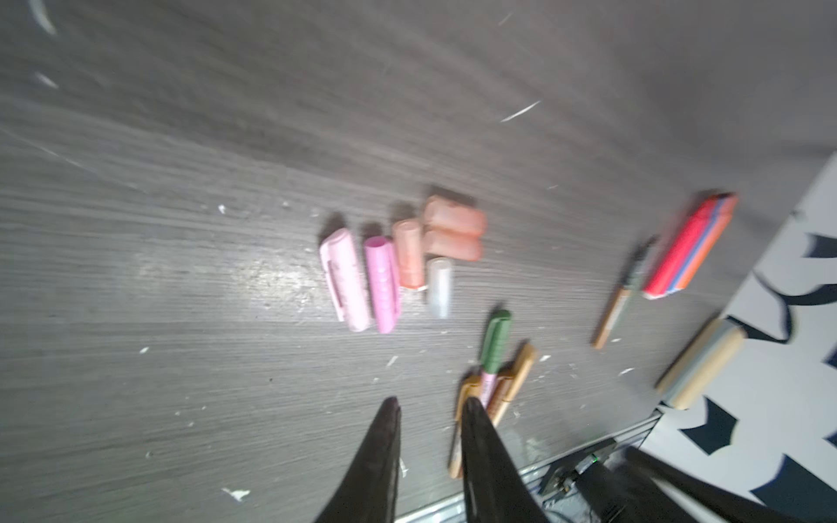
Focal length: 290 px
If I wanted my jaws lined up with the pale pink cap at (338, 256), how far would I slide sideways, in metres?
0.044 to the left

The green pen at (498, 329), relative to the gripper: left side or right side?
right

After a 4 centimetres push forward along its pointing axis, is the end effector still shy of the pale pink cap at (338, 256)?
yes

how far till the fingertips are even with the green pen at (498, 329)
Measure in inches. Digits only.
4.8

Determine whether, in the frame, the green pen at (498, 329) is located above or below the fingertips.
above

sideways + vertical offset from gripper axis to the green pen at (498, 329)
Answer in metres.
0.058 to the right, 0.071 down

